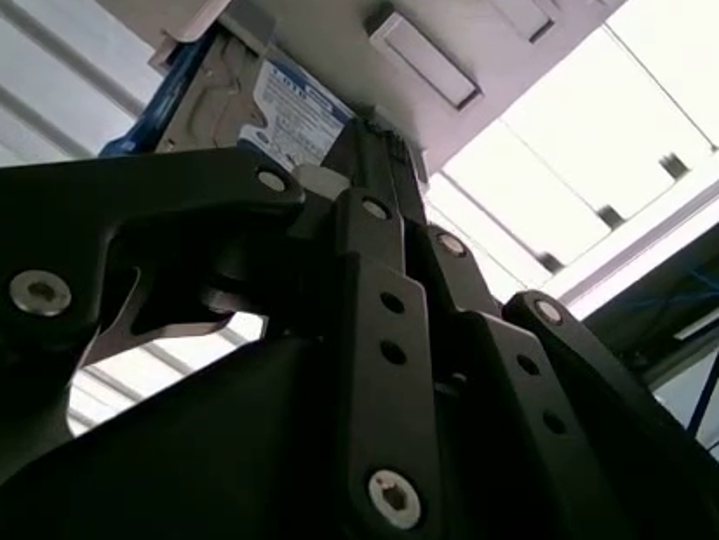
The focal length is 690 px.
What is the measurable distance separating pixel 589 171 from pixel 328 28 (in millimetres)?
151

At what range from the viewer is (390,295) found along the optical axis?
3.88 inches

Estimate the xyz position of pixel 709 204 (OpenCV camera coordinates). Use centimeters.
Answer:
(18.0, -3.4, 36.2)

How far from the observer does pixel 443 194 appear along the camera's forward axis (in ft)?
1.163

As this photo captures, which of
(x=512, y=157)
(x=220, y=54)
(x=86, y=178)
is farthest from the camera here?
(x=512, y=157)

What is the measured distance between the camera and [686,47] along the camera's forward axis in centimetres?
31.5

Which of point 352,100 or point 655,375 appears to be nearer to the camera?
point 352,100

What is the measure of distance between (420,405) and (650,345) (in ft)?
4.559

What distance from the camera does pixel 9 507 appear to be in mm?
58

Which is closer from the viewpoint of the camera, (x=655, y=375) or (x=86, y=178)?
(x=86, y=178)

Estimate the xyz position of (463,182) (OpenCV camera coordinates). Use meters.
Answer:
(0.053, -0.045, 0.351)

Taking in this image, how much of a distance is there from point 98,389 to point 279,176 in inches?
13.69

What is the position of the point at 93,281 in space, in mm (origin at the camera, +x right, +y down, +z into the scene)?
(-32, 1, 81)

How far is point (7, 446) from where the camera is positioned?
0.073m

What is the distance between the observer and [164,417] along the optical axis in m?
0.072

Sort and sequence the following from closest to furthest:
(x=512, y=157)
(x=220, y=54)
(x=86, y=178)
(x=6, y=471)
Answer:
(x=6, y=471) < (x=86, y=178) < (x=220, y=54) < (x=512, y=157)

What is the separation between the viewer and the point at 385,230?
0.120m

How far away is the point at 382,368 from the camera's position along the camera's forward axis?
0.275ft

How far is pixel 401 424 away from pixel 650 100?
301 mm

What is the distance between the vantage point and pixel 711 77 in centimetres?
32.4

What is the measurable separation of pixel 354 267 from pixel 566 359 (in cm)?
3.8

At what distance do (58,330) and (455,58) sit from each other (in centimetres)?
26.3

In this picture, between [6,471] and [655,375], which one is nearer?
[6,471]
